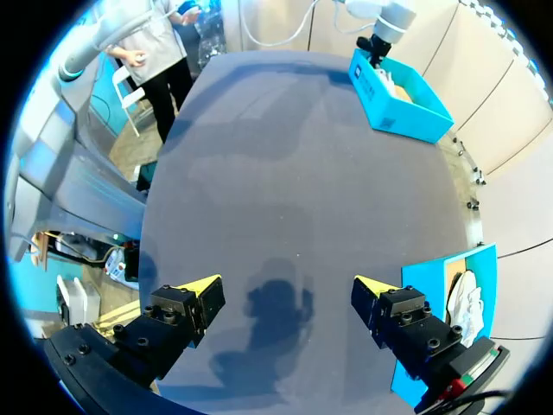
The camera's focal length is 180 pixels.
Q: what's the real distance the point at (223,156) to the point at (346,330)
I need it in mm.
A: 503 millimetres.
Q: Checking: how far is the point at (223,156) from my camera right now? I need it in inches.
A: 16.8 inches.
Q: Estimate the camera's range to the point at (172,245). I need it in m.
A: 0.353 metres.
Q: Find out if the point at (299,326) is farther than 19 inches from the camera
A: No.
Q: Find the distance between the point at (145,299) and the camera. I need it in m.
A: 0.305 metres.
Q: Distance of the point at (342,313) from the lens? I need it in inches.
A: 12.9 inches.
